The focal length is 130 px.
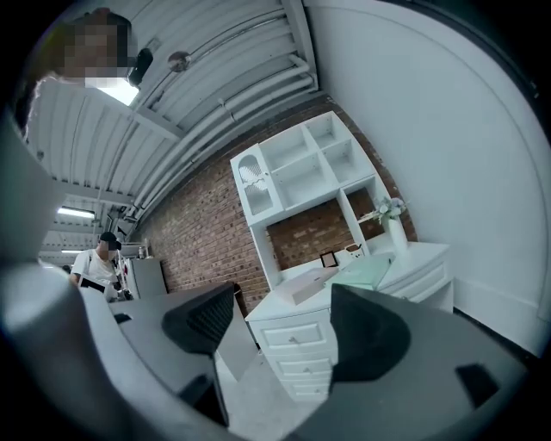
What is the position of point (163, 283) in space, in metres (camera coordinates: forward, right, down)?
(1.698, -2.023, 1.076)

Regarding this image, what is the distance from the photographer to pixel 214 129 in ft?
4.254

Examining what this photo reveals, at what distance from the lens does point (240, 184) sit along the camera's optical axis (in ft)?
3.325

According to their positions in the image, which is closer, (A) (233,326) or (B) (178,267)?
(A) (233,326)

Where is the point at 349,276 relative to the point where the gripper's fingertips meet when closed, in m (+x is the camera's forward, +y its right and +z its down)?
(0.415, 0.328, 0.195)

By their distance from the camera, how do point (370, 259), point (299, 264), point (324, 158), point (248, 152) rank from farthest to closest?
point (299, 264)
point (248, 152)
point (324, 158)
point (370, 259)

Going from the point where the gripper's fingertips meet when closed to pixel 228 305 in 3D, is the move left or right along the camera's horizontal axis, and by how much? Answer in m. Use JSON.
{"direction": "left", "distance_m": 0.029}

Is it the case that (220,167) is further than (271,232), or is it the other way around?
(220,167)

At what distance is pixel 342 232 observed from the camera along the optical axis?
3.441 feet

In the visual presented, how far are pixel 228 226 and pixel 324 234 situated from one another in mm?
1007

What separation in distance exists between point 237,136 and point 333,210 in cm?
150.8

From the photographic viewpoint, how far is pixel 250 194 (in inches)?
38.90

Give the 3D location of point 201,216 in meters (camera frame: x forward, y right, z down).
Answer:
(1.549, -1.004, -0.073)

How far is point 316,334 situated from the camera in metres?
0.451

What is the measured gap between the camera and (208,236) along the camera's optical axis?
1484 millimetres

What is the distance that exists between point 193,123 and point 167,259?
6.961ft

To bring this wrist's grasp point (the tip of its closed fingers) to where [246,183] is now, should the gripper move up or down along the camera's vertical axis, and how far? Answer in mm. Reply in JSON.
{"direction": "up", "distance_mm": 366}

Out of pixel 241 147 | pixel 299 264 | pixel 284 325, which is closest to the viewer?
pixel 284 325

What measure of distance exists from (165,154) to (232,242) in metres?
1.583

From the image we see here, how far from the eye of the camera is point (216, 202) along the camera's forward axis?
1485 mm

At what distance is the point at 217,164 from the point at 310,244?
59.73 inches

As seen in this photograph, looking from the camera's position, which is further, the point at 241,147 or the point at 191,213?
the point at 191,213

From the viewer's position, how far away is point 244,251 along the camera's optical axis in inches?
51.87

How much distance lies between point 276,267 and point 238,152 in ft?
4.588

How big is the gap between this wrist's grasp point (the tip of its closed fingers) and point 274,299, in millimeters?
726

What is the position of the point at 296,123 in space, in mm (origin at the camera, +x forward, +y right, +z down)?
(1239, 196, -1099)

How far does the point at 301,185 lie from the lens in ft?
3.701
